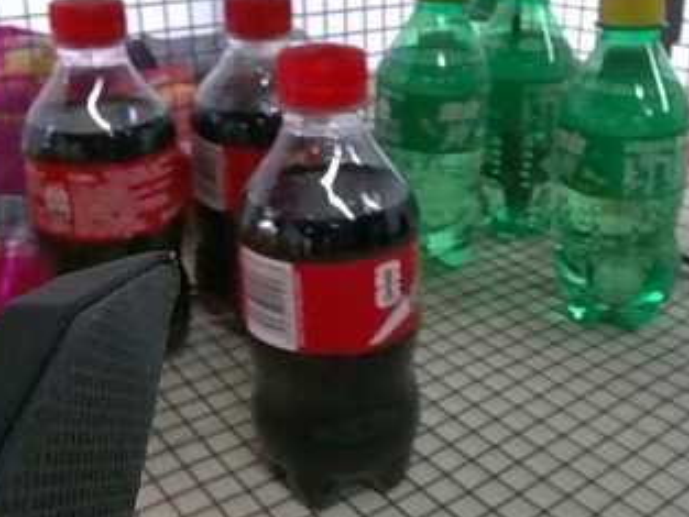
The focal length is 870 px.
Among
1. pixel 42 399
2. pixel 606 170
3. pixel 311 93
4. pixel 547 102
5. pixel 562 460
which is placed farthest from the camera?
pixel 547 102

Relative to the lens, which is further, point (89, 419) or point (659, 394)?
point (659, 394)

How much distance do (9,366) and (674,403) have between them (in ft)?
1.087

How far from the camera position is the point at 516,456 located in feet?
1.084

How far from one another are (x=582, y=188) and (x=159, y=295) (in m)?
0.315

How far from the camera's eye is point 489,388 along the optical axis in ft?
1.216

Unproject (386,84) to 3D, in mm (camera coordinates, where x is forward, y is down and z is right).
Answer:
(427, -87, 21)

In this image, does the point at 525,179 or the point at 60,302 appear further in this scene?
the point at 525,179

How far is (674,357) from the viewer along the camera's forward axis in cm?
39.0

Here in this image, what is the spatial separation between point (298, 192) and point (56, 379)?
197mm

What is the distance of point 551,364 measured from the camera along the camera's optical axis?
1.265 feet

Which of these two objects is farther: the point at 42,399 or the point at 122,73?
the point at 122,73

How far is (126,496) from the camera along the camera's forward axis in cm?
8.9

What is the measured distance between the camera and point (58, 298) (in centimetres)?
8.2

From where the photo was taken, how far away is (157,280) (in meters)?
0.096

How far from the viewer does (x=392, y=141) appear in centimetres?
43.1

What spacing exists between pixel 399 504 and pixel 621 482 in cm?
8.2

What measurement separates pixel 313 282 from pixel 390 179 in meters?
0.042

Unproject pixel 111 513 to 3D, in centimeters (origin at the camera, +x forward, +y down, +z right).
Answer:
(8.5, 2.4, -2.2)

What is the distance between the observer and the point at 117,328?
0.086m

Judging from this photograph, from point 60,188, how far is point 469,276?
0.724ft

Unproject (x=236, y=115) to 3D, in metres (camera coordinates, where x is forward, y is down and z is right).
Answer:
(0.357, -0.059, -0.044)

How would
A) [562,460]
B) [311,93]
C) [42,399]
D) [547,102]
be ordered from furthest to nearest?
[547,102] > [562,460] > [311,93] > [42,399]
